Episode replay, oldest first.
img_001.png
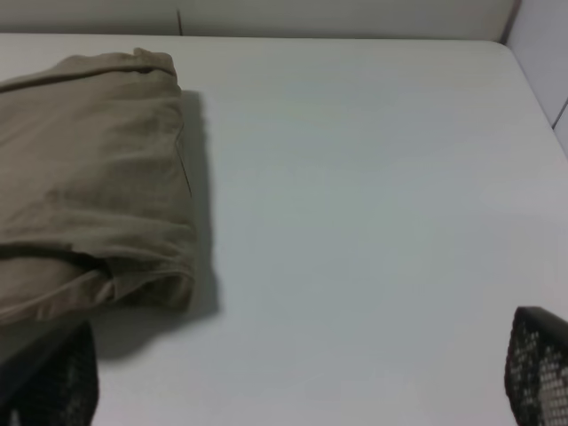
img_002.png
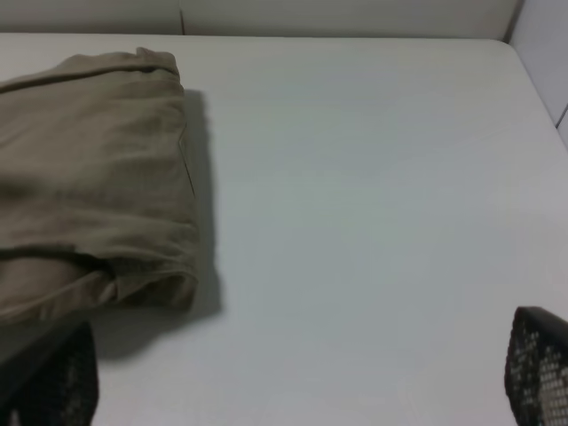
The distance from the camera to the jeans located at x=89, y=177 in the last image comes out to 42.6 cm.
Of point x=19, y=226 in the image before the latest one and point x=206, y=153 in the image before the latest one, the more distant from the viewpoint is point x=206, y=153 in the image before the latest one.
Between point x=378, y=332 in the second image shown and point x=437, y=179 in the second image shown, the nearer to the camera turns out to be point x=378, y=332 in the second image shown.
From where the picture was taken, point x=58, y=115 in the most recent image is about 48.7 cm away.
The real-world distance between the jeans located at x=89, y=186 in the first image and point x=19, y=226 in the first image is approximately 5.9 cm.
